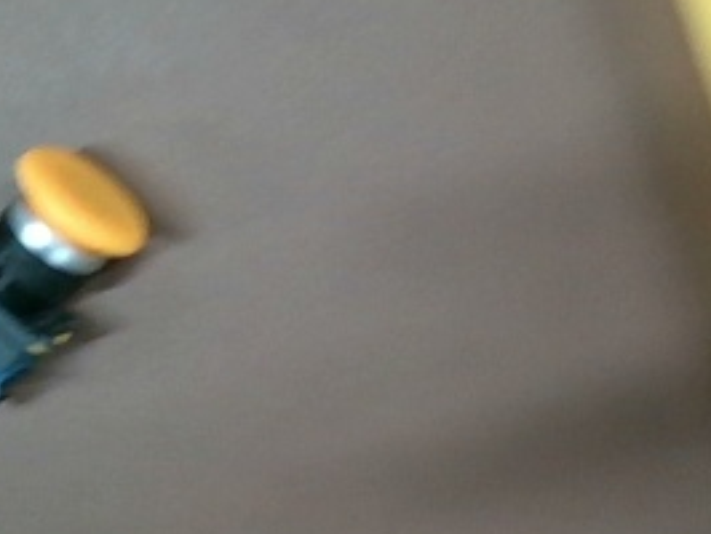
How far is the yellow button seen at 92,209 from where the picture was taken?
Roughly 28 cm.
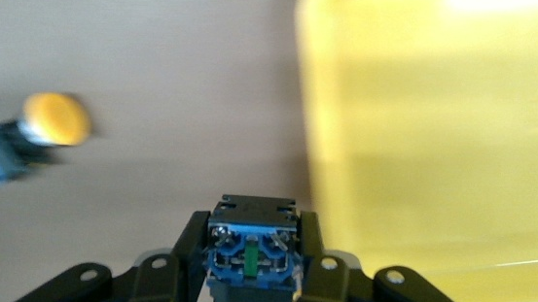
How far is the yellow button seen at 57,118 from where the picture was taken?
Roughly 24 cm.
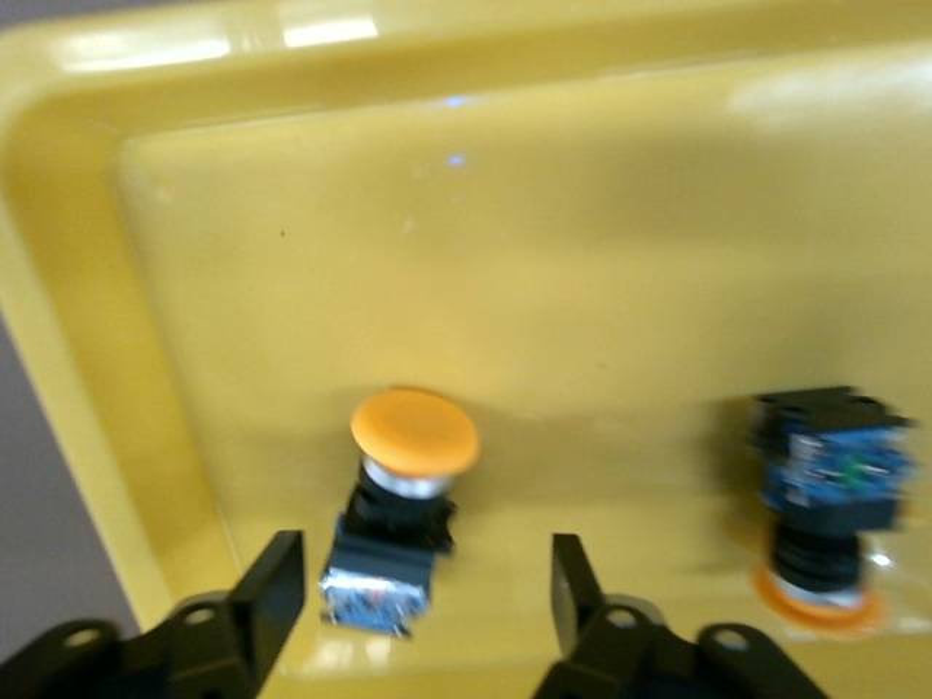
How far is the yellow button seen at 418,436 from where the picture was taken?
Roughly 17 cm.
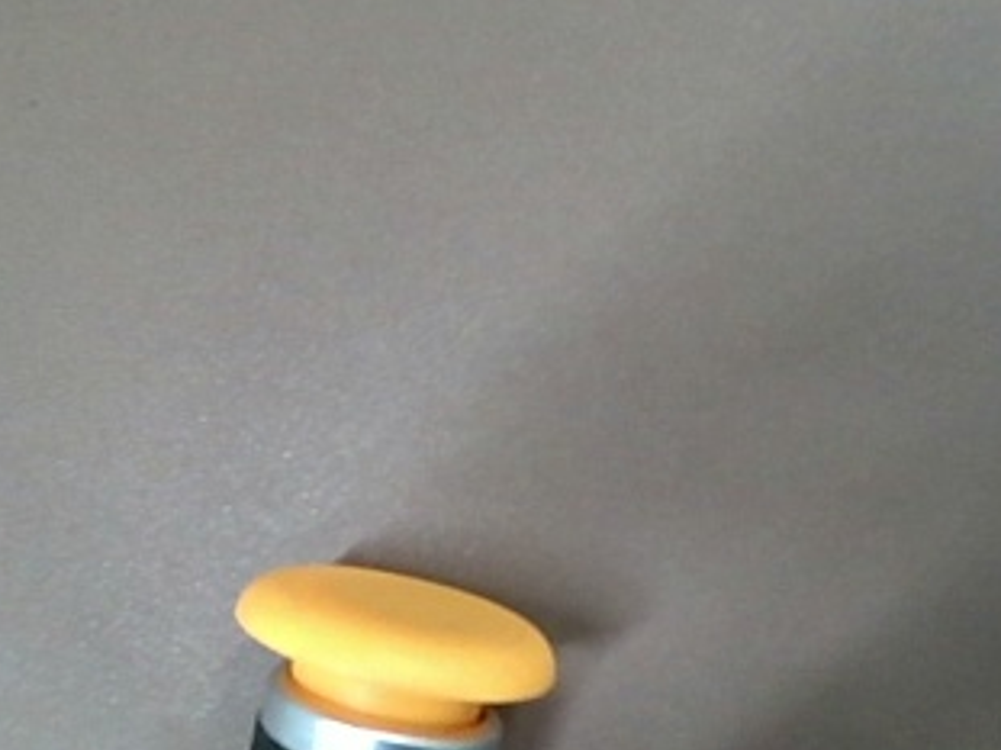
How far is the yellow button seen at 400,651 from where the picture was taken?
Roughly 14 cm.
